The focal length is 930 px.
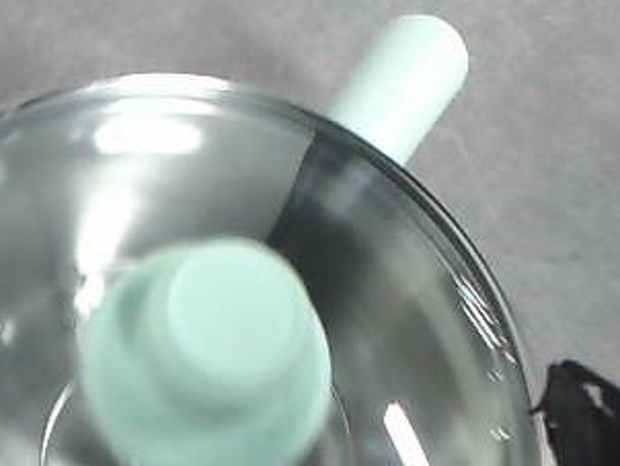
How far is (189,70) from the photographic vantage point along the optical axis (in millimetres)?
415

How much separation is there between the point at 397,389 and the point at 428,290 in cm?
2.5

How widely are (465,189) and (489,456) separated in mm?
222

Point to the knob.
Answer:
(206,366)

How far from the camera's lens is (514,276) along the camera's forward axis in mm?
414

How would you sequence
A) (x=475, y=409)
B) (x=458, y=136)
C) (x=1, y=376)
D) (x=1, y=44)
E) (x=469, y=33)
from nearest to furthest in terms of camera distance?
(x=1, y=376)
(x=475, y=409)
(x=1, y=44)
(x=458, y=136)
(x=469, y=33)

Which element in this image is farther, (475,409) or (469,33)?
(469,33)

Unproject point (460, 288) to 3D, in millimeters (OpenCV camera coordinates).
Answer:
(36, 13, 231)

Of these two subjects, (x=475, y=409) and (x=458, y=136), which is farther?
(x=458, y=136)

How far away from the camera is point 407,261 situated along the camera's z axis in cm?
23.4

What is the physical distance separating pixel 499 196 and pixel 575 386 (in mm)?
323

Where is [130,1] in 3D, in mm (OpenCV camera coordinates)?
(-83, -108, 423)

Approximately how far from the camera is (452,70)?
30.4 centimetres

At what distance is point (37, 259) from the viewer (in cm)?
21.1

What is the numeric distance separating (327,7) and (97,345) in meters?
0.31

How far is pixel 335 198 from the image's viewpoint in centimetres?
23.7

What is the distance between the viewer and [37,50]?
397 millimetres

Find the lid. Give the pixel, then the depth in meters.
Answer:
(163, 378), 0.168 meters

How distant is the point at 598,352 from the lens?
409 mm
